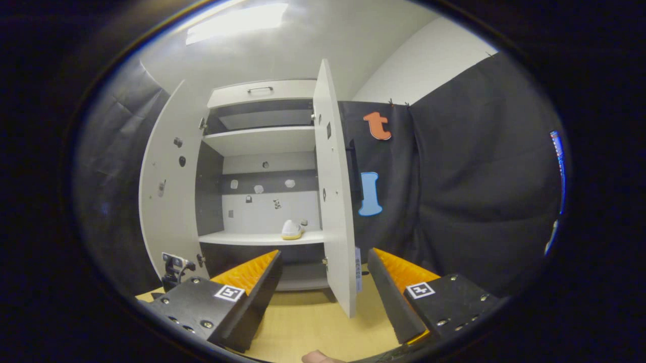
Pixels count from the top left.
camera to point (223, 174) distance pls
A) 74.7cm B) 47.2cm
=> A
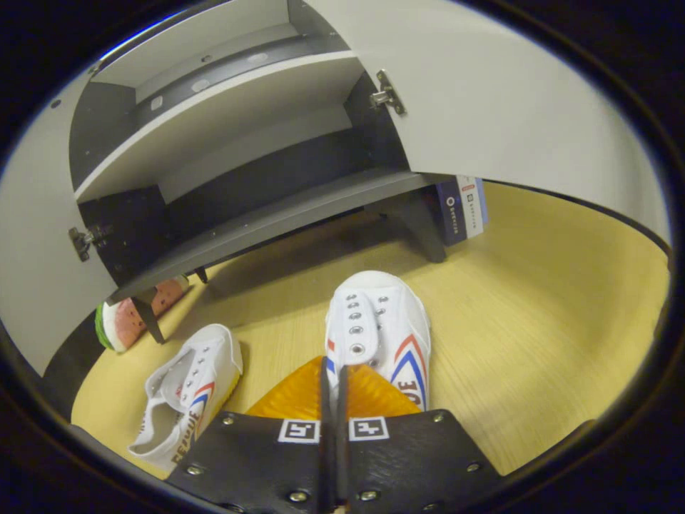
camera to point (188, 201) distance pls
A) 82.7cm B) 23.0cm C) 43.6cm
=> C
